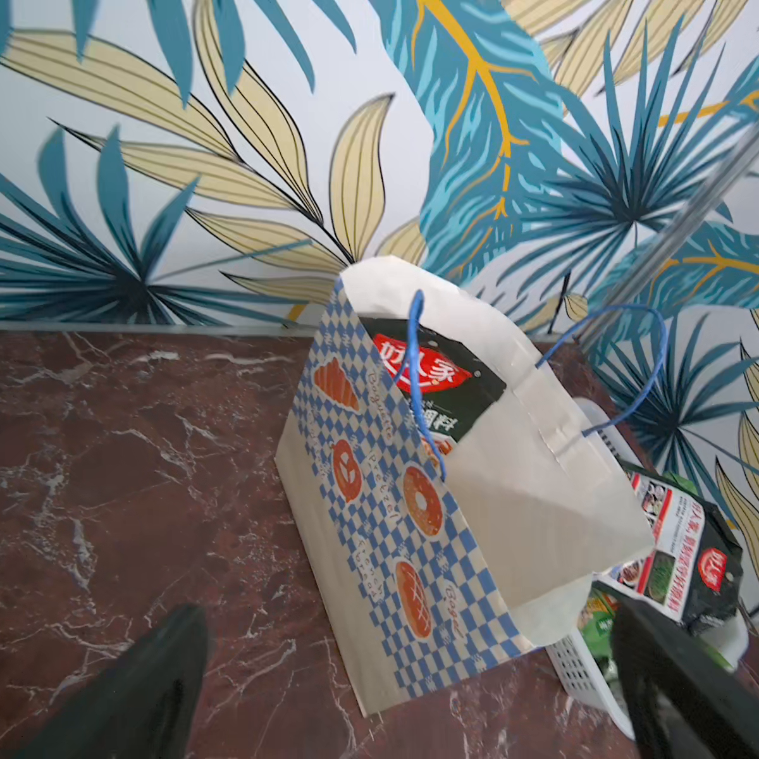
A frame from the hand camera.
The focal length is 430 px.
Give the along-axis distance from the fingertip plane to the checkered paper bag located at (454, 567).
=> 12.7 cm.
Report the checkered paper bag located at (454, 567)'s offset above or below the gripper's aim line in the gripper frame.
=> 13.3 cm down.
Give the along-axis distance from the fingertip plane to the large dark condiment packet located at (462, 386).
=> 31.3 cm.
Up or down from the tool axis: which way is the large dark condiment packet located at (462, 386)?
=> Down.
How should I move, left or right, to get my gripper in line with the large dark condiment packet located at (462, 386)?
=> Right.
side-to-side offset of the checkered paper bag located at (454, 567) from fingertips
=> 2.9 cm to the right.
